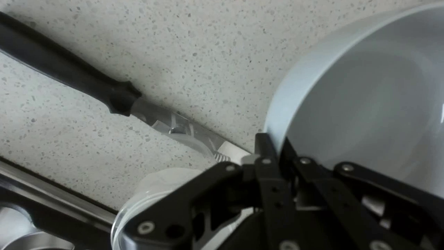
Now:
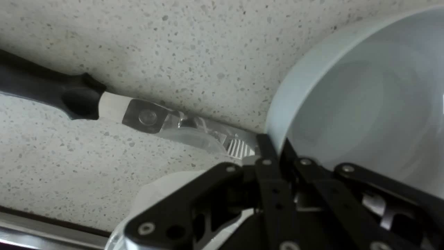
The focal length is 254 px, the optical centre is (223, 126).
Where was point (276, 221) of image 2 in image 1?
on the gripper
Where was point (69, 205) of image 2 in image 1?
[85, 179]
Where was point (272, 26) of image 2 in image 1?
[268, 74]
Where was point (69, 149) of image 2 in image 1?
[99, 135]
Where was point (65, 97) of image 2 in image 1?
[112, 96]
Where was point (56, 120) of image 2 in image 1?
[95, 111]
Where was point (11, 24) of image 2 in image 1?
[85, 38]
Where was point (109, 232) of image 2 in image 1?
[110, 209]
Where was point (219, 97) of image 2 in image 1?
[221, 116]
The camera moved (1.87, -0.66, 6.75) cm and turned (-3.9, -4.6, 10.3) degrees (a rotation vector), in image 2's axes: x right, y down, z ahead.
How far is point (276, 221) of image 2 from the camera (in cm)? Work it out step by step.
Same point in image 1: it moves with the camera, so can't triangulate
Depth ~ 8.0 cm
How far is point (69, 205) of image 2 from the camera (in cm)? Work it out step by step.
Same point in image 1: (85, 179)
Lens distortion: small
Corrected for the turn = (85, 179) rotated by (3.9, 4.6, -10.3) degrees = (121, 180)
Shift in x = 121 - 69 = 52 px
Pixels from centre = 121 - 223 = -102 px
Depth = (focal length * move right - pixels from centre * move ahead) / shift = (254 * 1.87 - (-102) * 6.75) / 52 = (474.98 - (-688.5)) / 52 = 1163.48 / 52 = 22.4 cm
